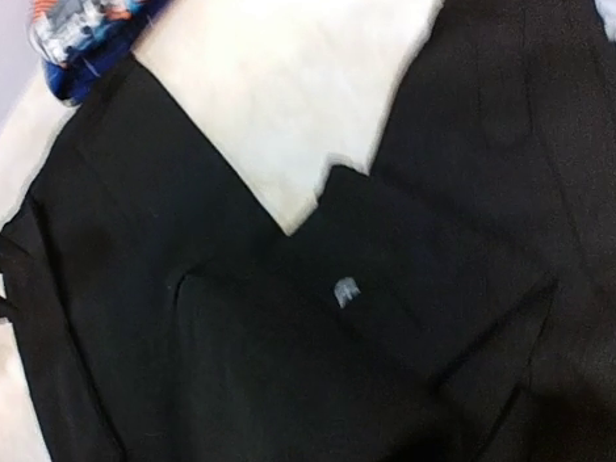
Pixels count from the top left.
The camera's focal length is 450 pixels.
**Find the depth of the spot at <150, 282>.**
29.4 centimeters

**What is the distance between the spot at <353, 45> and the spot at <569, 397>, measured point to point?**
24.2 centimeters

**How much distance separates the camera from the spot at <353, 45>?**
28.1 centimeters

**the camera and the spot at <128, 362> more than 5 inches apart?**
yes

